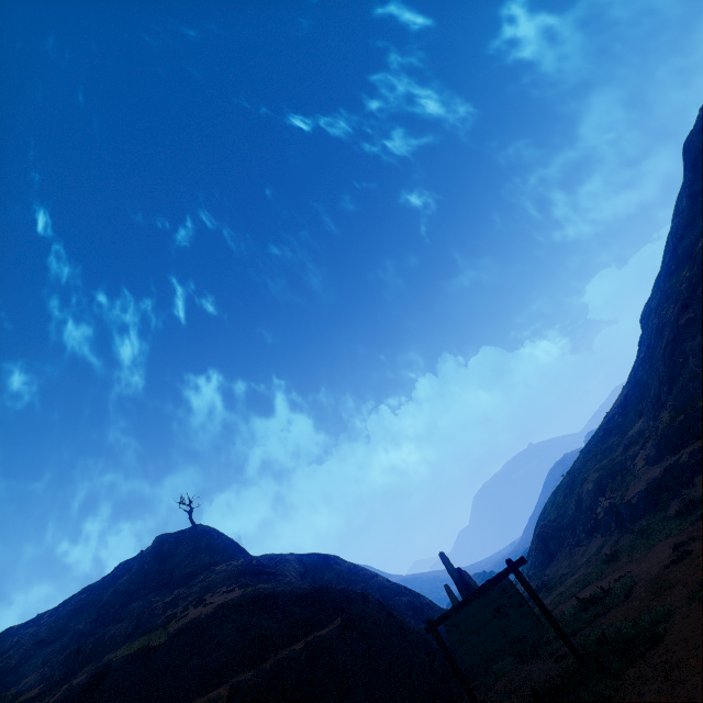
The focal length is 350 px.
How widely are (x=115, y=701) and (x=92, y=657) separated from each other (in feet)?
34.1

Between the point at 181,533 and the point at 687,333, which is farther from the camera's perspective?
the point at 181,533

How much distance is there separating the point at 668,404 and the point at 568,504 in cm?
1853

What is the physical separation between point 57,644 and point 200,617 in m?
20.5

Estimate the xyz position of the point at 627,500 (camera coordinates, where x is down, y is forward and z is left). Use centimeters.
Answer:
(941, 2223, -1747)

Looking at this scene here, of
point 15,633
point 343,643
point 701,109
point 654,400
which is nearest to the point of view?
point 343,643

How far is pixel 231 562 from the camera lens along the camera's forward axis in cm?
2917

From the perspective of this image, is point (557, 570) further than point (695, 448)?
Yes

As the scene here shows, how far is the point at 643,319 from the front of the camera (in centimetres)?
4428

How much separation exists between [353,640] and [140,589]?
27.2m

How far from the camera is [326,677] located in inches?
414

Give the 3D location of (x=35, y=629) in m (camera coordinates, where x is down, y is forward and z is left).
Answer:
(22.65, 28.59, 25.69)

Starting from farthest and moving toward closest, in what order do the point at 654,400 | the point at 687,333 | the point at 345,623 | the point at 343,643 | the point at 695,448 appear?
the point at 654,400 > the point at 687,333 > the point at 695,448 > the point at 345,623 > the point at 343,643

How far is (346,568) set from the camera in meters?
32.8

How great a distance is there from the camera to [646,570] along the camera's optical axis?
11.4 metres

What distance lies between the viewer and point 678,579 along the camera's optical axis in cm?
876

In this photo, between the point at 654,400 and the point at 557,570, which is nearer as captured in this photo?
the point at 654,400

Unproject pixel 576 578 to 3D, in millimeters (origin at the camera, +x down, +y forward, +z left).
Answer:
(13007, 20156, -12881)

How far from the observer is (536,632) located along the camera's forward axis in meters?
7.41

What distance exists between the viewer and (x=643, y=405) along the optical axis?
33031 mm

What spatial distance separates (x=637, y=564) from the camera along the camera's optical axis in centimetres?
1305

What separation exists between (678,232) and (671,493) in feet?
94.7

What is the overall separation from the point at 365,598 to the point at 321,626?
210cm
